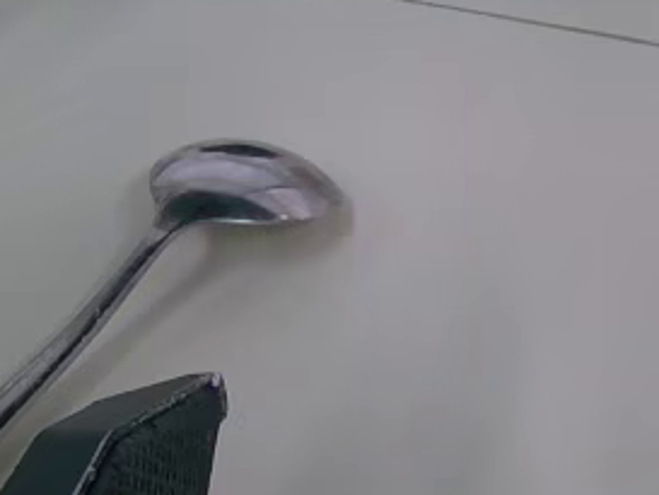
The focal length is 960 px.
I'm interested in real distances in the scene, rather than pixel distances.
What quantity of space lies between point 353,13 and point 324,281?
11.3 centimetres

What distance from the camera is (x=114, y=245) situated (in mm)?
204

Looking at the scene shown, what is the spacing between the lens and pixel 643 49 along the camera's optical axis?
27.7 centimetres

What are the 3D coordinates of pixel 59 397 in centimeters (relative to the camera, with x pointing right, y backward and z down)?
(-4.8, -17.1, 2.7)

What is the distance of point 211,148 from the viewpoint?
224mm

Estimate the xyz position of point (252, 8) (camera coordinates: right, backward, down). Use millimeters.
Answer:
(-21, -281, -67)

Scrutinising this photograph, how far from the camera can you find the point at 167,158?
21.9 centimetres

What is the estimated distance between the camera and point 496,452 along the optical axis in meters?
0.17

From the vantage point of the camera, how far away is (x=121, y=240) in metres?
0.20

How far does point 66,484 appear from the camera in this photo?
7.1cm

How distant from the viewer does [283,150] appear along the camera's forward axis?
0.23m

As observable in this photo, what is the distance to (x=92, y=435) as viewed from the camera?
0.08 m

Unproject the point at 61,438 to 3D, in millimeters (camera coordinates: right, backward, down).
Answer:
(-22, -78, 16)
